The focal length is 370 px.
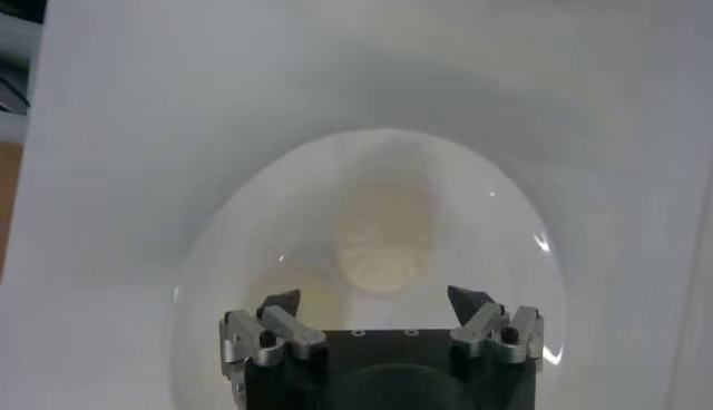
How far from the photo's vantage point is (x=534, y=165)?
1.072ft

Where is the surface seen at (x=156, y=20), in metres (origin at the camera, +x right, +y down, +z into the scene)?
(-0.140, -0.132, 0.251)

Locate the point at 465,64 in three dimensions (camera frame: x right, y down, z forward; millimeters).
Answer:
(89, -124, 307)

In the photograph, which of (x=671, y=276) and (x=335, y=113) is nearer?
(x=335, y=113)

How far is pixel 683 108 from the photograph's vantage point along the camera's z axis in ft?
1.187

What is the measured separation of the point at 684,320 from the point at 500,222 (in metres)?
0.252

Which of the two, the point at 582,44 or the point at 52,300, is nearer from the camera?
the point at 52,300

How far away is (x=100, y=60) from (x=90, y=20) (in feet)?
0.086

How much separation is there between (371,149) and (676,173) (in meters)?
0.324

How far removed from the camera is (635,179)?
0.354 meters

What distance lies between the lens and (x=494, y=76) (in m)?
0.314

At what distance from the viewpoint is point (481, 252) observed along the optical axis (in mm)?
312

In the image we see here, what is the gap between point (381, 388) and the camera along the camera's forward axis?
0.131m

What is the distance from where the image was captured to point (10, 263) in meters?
0.238

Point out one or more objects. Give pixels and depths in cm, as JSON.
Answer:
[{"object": "baozi", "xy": [384, 238], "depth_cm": 29.2}]

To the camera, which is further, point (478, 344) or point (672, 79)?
point (672, 79)

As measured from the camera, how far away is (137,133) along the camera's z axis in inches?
9.90

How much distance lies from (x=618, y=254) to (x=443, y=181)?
20.6 cm
